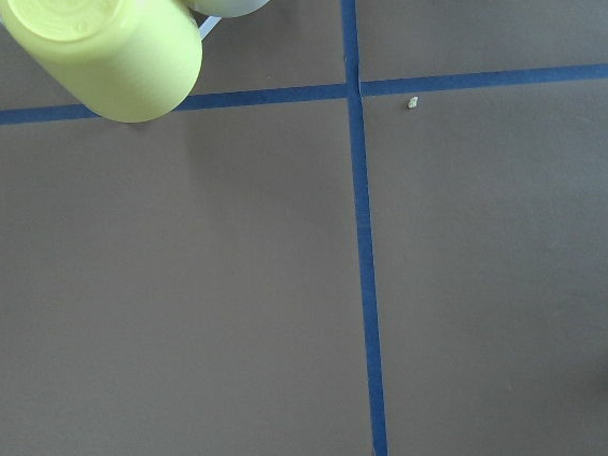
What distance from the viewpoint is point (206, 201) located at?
34.2cm

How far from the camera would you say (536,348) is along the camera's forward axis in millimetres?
350

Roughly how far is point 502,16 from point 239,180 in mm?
210

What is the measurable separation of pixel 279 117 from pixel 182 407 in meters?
0.211

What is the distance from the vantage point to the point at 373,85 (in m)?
0.344

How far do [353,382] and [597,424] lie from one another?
0.571ft

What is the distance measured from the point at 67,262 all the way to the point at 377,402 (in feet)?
0.772

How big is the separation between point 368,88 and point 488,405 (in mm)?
235

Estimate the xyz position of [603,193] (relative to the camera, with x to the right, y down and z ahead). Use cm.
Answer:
(20.5, -2.4, 34.9)

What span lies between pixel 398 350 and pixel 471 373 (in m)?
0.054

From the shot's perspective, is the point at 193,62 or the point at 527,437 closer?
the point at 193,62

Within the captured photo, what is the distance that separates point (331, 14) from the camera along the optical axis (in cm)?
34.2

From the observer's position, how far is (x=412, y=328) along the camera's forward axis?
0.347m

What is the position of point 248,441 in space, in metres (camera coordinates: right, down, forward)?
(-0.039, 0.149, 0.346)

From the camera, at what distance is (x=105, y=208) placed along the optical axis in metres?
0.340

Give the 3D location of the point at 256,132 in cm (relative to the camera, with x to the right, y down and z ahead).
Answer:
(-3.2, -6.5, 34.2)

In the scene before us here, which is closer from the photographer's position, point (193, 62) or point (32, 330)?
point (193, 62)

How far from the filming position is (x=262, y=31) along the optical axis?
0.341m

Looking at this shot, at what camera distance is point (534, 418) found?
351mm

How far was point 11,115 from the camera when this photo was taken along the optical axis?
0.337m
